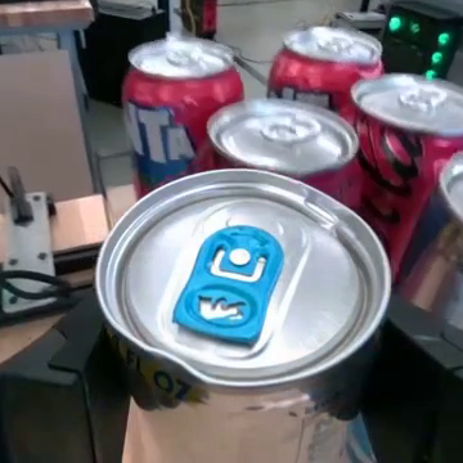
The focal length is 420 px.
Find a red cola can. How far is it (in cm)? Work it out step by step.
Pixel: (282, 136)
Edge pixels: (211, 119), (356, 164)
Apparent span = sqrt((356 - 211)^2 + (164 - 119)^2) = 152 px
True span ≈ 5.4 cm
Distance = focal length * true span / apparent span = 420 * 5.4 / 152 = 14.9 cm
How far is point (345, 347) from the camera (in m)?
0.067
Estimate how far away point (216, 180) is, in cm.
9.2
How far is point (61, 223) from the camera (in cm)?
53.8
